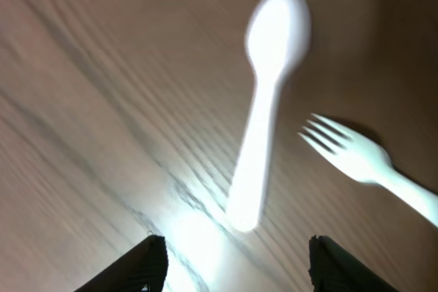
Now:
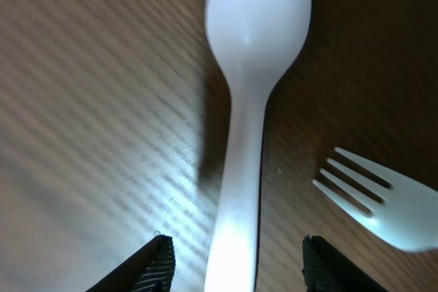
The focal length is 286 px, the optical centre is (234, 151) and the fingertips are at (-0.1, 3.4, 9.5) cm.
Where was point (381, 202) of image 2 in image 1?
[342, 147]
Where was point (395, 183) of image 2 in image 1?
[353, 137]
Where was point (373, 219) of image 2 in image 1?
[337, 157]
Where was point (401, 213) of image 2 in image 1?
[356, 156]
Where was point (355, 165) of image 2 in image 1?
[327, 125]
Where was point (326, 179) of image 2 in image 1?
[308, 132]
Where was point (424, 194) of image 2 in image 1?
[370, 145]
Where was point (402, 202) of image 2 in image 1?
[356, 150]
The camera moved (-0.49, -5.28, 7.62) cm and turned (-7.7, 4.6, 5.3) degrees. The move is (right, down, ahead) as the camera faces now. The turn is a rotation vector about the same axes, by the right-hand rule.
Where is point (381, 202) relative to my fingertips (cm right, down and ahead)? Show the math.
Match in image 1: (342, 147)
Lens distortion: small
With the camera's turn undone = (342, 147) rotated by (7.7, -4.6, -5.3) degrees = (315, 100)
Shift in y = 100 - 202 = -102 px
Pixels from centre = 100 - 151 = -51 px
Depth = (focal length · move down - pixels from centre · move ahead) / shift = (286 · (-5.28) - (-51) · 7.62) / (-102) = (-1510.08 - (-388.62)) / (-102) = -1121.46 / (-102) = 11.0 cm
Right of the camera = (x - centre x) · depth / focal length = (381 - 234) · 11.0 / 286 = 5.7 cm
Down from the camera = (y - centre y) · depth / focal length = (202 - 151) · 11.0 / 286 = 2.0 cm
From the fingertips = (right, down, depth) - fingertips = (5.7, 2.0, 11.0) - (-0.1, 3.4, 9.5) = (5.8, -1.4, 1.5) cm
Would closing now pinch that exact spot? no
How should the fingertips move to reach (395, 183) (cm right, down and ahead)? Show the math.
Match in image 1: (353, 137)
Lens distortion: small
With the camera's turn undone = (353, 137) rotated by (7.7, -4.6, -5.3) degrees = (325, 89)
Shift in y = 89 - 183 = -94 px
Pixels from centre = 89 - 151 = -62 px
Depth = (focal length · move down - pixels from centre · move ahead) / shift = (286 · (-5.28) - (-62) · 7.62) / (-94) = (-1510.08 - (-472.44)) / (-94) = -1037.64 / (-94) = 11.0 cm
Right of the camera = (x - centre x) · depth / focal length = (395 - 234) · 11.0 / 286 = 6.2 cm
Down from the camera = (y - centre y) · depth / focal length = (183 - 151) · 11.0 / 286 = 1.2 cm
From the fingertips = (right, down, depth) - fingertips = (6.2, 1.2, 11.0) - (-0.1, 3.4, 9.5) = (6.3, -2.2, 1.5) cm
Would closing now pinch that exact spot? no
